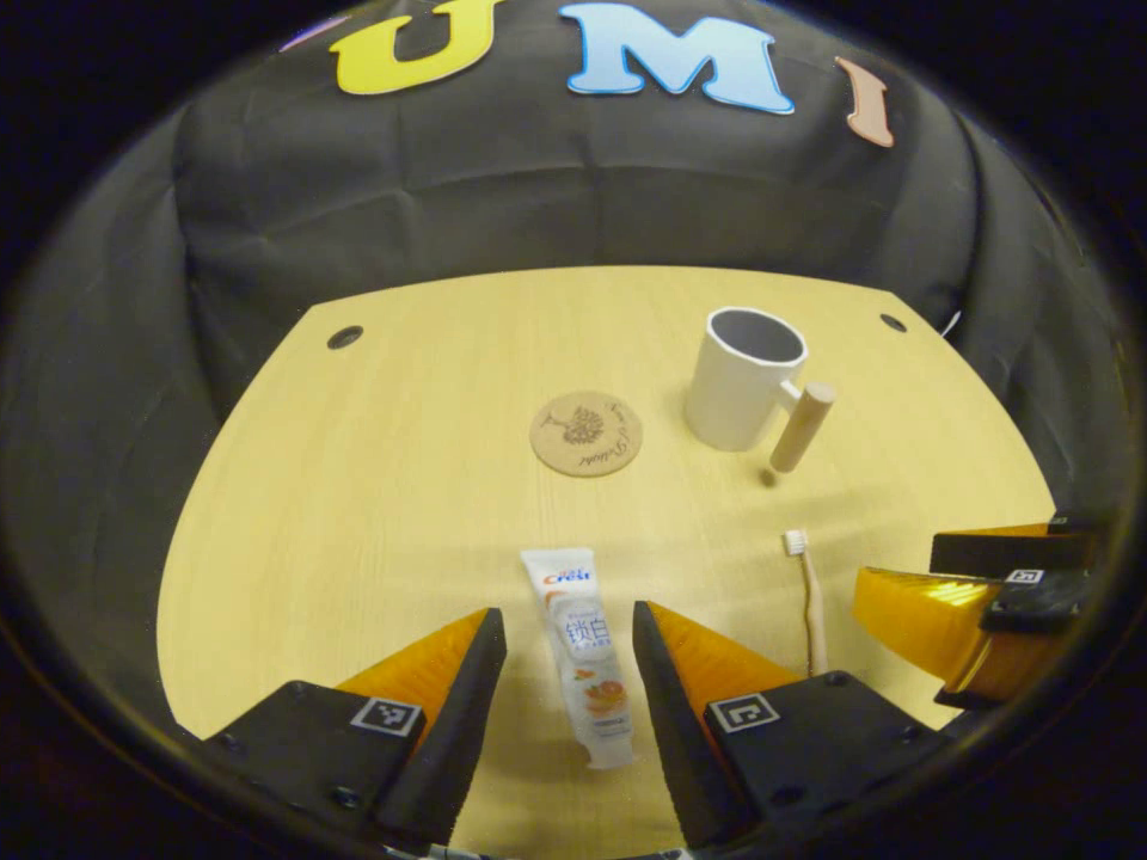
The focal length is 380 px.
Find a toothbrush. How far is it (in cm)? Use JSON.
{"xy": [791, 535], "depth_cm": 23.6}
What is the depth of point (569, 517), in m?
0.27
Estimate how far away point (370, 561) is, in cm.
24.5
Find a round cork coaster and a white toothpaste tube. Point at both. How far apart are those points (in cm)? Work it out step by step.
Round cork coaster: at (584, 431), depth ≈ 32.3 cm
White toothpaste tube: at (563, 575), depth ≈ 22.0 cm
Offset across the image ≈ 10.3 cm
Depth offset = 32.3 − 22.0 = 10.3 cm
Total distance = √(offset across the image² + depth offset²) = √(10.3² + 10.3²) = 14.6 cm
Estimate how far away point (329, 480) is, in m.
0.30
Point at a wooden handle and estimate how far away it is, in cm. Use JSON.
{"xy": [819, 395], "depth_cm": 19.2}
